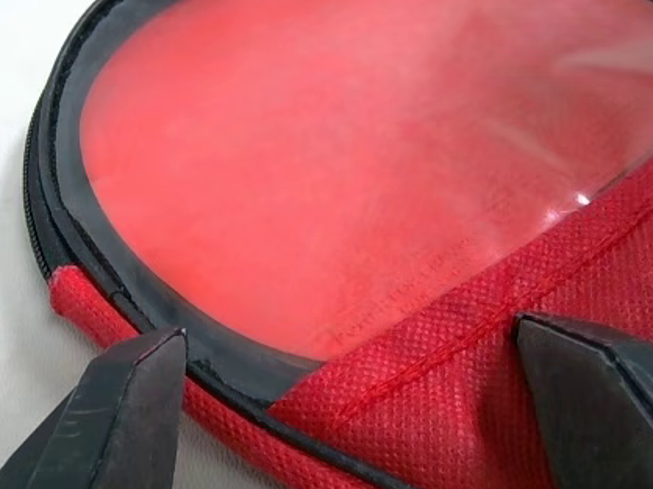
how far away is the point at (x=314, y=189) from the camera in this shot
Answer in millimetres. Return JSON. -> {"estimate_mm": 133}
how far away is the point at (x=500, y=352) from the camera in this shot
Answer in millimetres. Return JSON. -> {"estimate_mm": 104}
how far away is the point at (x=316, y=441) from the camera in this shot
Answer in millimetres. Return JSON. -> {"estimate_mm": 94}
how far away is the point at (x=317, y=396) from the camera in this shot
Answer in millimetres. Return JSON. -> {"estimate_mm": 95}
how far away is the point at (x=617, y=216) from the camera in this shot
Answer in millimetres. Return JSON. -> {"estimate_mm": 118}
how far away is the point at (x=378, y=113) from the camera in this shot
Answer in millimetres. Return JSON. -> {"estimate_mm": 149}
